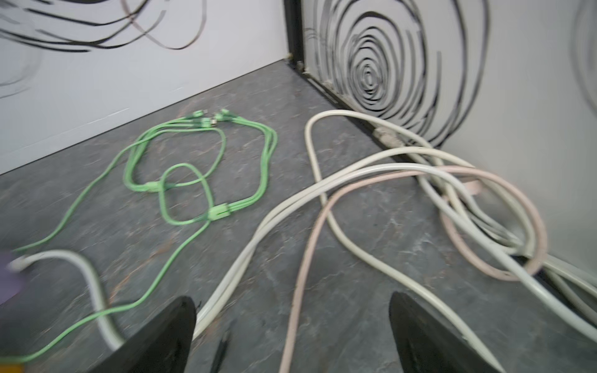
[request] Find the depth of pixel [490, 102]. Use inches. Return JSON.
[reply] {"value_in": 8.0}
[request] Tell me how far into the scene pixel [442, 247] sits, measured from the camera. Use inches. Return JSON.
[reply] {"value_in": 7.7}
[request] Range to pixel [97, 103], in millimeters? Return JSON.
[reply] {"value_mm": 376}
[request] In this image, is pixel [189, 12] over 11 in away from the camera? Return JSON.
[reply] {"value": true}
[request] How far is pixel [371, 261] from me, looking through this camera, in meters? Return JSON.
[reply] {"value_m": 0.190}
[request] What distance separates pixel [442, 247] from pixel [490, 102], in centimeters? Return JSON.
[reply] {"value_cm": 14.1}
